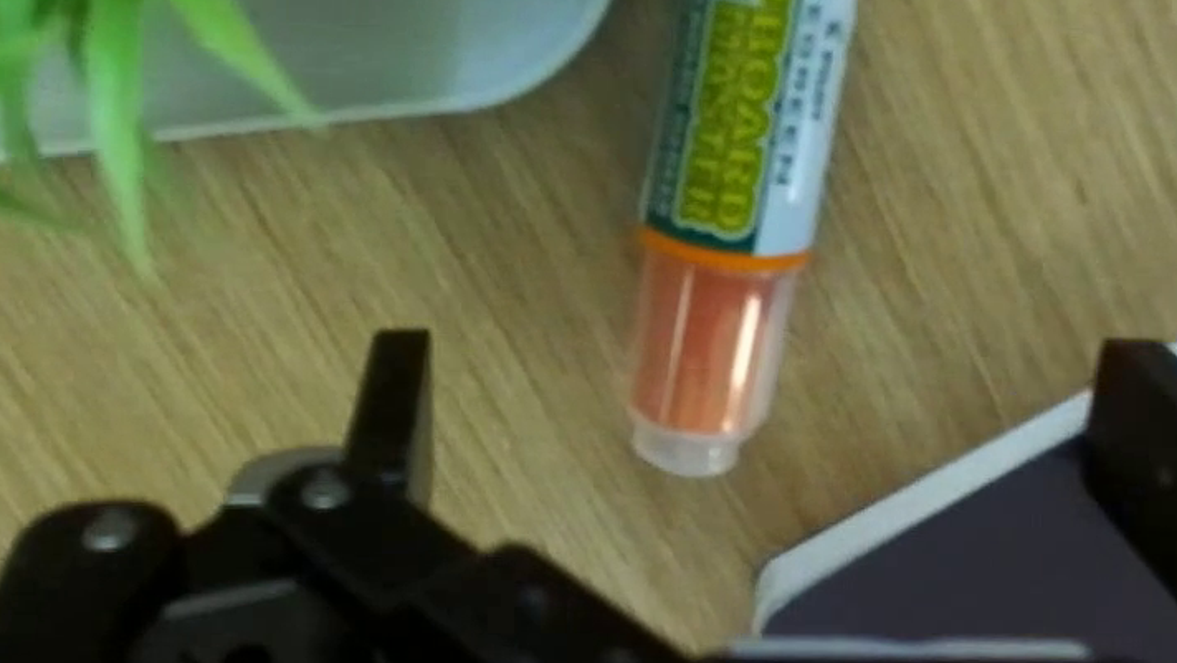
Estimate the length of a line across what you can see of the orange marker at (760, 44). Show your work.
Real size ≈ 1.8 cm
Opposite edges: (680, 30), (845, 59)
Size in pixels = √((845 − 680)² + (59 − 30)²) = 168 px
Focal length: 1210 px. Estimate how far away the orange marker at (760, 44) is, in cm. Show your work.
Depth = focal length × real size ÷ size in pixels = 1210 × 1.8 ÷ 168 = 13.0 cm
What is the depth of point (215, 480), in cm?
18.6
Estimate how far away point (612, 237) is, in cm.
16.3
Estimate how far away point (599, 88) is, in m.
0.157
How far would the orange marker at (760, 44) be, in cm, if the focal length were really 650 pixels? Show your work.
Depth = focal length × real size ÷ size in pixels = 650 × 1.8 ÷ 168 = 7.0 cm
